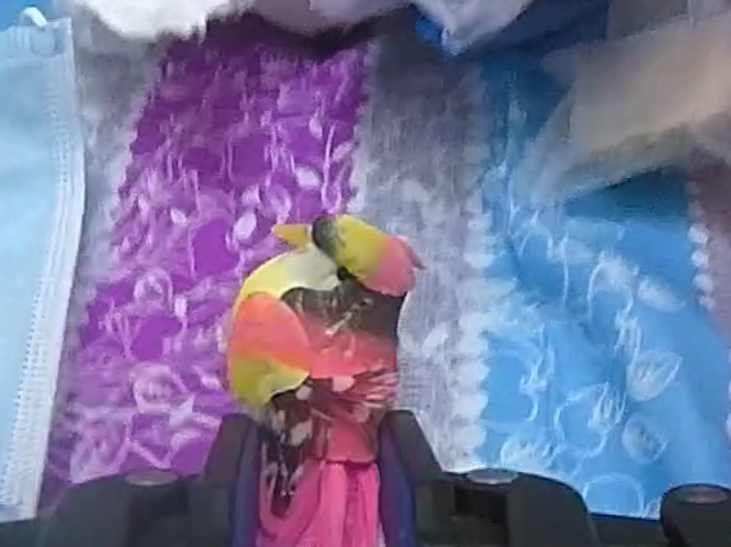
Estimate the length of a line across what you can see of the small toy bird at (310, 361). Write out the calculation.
Physical size ≈ 2.9 cm
Endpoints: (228, 345), (397, 378)
Size in pixels = √((397 − 228)² + (378 − 345)²) = 172 px
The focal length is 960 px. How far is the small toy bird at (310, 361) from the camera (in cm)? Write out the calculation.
Distance = focal length × physical size / size in pixels = 960 × 2.9 / 172 = 16.2 cm
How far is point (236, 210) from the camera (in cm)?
29.2
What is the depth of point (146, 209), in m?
0.301
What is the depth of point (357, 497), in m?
0.149
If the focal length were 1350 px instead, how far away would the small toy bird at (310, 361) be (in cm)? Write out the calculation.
Distance = focal length × physical size / size in pixels = 1350 × 2.9 / 172 = 22.8 cm
